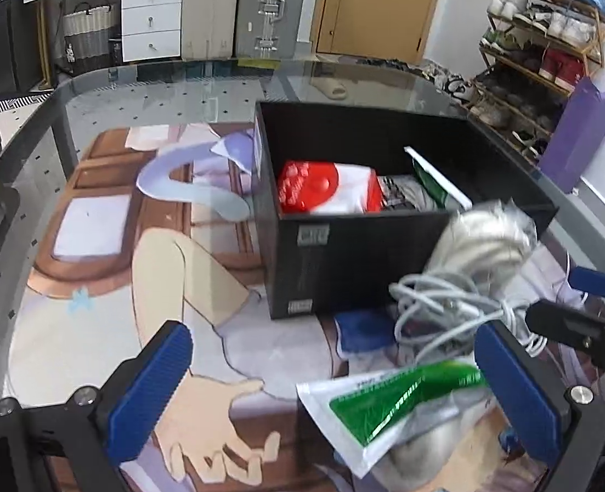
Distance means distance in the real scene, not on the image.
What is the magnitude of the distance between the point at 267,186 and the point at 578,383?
0.234 m

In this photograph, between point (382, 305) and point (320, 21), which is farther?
point (320, 21)

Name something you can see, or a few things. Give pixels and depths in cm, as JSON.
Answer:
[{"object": "black box", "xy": [353, 261], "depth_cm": 15.8}, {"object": "printed anime desk mat", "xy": [106, 277], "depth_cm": 18.2}, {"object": "shoe rack", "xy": [540, 25], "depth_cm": 97.4}, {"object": "green-and-white sachet", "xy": [391, 403], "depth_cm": 11.2}, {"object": "red-and-white packet", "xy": [323, 187], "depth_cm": 19.1}]

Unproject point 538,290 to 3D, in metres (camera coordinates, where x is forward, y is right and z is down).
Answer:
(0.214, 0.181, 0.038)

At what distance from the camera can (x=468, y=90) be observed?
167.1 cm

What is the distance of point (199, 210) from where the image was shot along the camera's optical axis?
233mm

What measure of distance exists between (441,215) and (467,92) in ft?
6.533

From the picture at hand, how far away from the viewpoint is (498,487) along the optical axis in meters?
0.116

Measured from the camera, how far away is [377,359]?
169 millimetres

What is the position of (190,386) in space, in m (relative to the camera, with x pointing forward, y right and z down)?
(0.147, -0.055, 0.068)

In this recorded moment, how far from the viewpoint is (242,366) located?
0.523 feet

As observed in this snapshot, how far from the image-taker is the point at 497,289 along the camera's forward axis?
151mm

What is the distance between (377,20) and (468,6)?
68.5 cm

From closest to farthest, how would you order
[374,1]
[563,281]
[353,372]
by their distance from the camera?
[353,372] → [563,281] → [374,1]

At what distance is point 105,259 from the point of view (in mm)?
191

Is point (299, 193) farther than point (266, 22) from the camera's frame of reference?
No

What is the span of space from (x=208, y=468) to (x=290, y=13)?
1896 mm

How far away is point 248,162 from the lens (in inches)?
11.11
